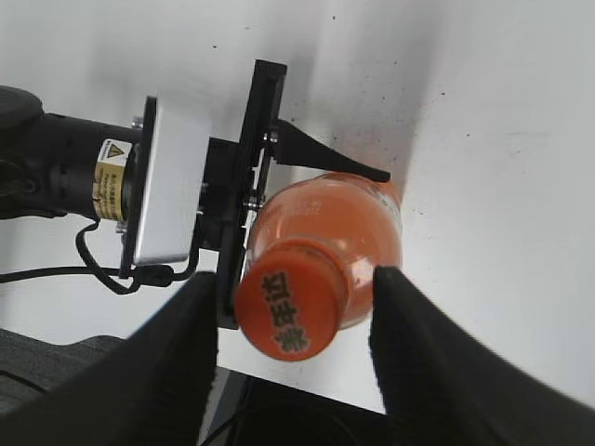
Does the label lie within 30 cm of the gripper's fingertips in a direct line? (Y/N)
Y

On the image's horizontal axis, does the orange cap at pixel (x=292, y=293) fall left or right of the label?
right

Which direction, right or left, would a robot push the label to get it to the bottle?
right

Depth from the camera, the label as reference: is the bottle farther or closer?
closer

To get to the label, which way along the depth axis does the orange cap at pixel (x=292, y=293) move, closer to the camera or farther from it?
farther

